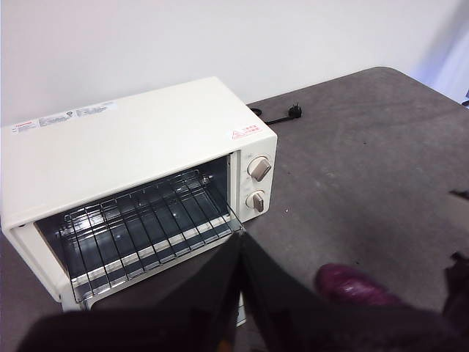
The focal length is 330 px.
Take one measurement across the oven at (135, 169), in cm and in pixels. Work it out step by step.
Real span: about 29.0 cm
Endpoints: (117, 99), (162, 270)
Span in pixels = sqrt((162 - 117)^2 + (270 - 99)^2) = 177 px
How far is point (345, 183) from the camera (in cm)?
71.0
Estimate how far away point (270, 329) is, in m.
0.072
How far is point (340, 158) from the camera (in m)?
0.768
